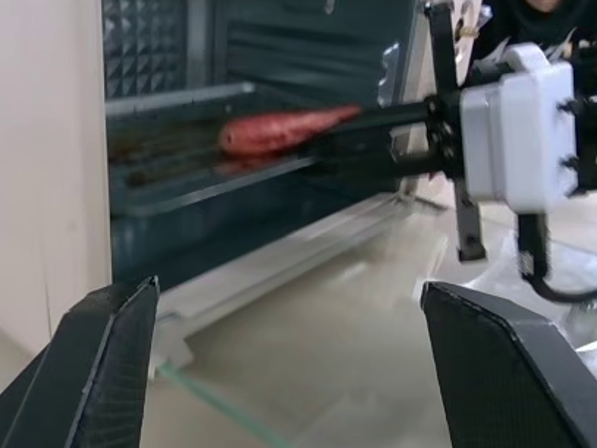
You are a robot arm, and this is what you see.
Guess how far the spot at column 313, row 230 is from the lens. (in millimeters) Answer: About 311 mm from the camera.
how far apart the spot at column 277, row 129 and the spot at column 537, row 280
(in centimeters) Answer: Looks like 14.4 cm.
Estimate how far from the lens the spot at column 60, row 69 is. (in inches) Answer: The camera is 7.0 in from the spot at column 60, row 69.
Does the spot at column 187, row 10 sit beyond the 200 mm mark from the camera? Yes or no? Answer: Yes.
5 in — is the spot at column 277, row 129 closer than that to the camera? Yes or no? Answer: No.
